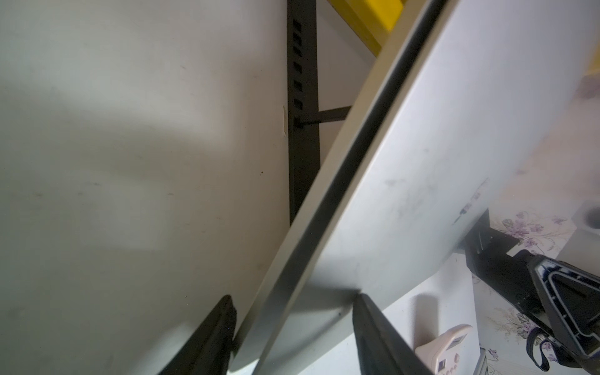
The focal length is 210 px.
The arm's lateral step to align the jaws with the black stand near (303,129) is 5 millimetres right.
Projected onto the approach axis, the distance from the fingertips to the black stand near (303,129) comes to 95 millimetres.
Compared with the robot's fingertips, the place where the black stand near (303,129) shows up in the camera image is higher.
